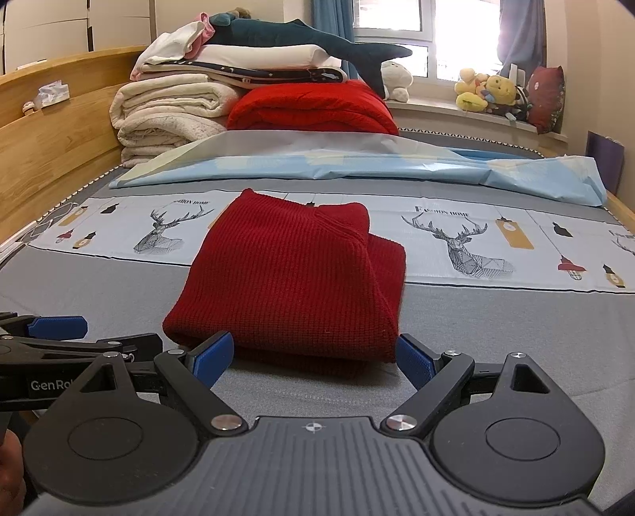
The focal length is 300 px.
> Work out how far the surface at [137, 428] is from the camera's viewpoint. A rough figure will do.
roughly 5 cm
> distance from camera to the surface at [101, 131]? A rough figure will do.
roughly 96 cm
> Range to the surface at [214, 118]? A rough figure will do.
roughly 95 cm
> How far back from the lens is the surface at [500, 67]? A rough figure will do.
roughly 135 cm
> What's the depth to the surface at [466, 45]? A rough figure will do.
roughly 151 cm
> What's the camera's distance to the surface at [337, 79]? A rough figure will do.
roughly 88 cm
